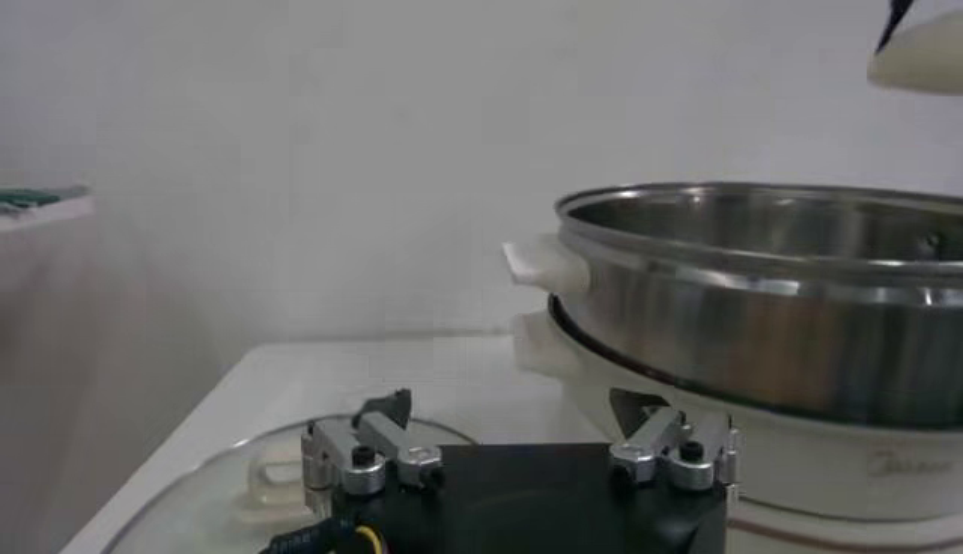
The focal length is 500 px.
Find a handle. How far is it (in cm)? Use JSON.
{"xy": [546, 265], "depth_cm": 29.3}
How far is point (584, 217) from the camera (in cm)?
39.8
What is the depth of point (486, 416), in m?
0.493
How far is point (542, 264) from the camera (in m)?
0.295
